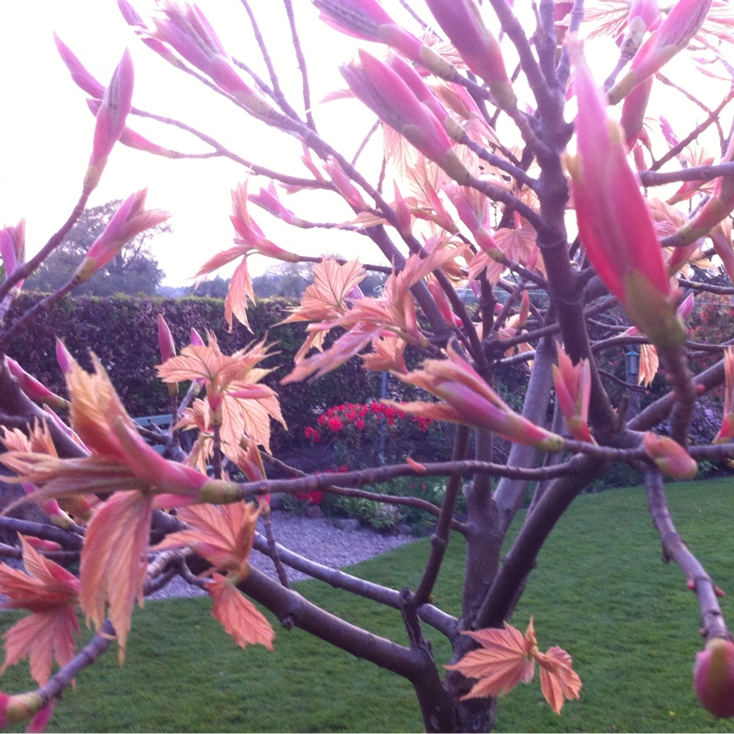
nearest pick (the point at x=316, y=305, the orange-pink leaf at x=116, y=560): the orange-pink leaf at x=116, y=560
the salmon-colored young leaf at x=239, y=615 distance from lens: 41.1 cm
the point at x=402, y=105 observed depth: 39.1 cm
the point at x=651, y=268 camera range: 36.1 cm
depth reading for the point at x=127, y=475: 37.1 cm
